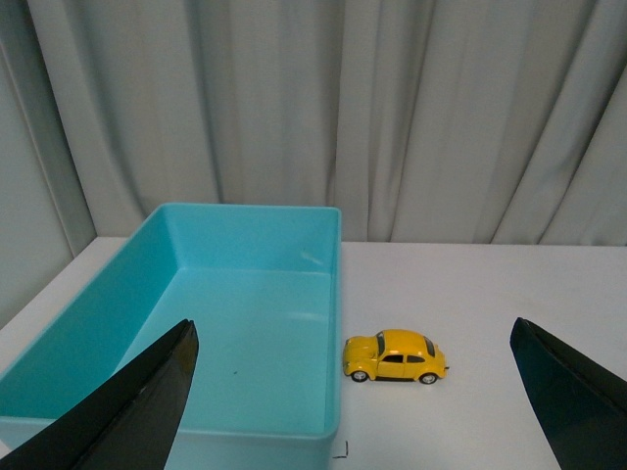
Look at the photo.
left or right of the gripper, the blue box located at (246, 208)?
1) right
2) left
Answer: 2
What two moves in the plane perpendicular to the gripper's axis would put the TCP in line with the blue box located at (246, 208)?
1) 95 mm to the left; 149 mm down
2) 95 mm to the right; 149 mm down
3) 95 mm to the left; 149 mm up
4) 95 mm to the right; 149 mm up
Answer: 1
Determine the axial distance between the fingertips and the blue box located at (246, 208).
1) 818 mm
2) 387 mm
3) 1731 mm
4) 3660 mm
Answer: 2
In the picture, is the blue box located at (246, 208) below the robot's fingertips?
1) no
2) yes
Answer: 1
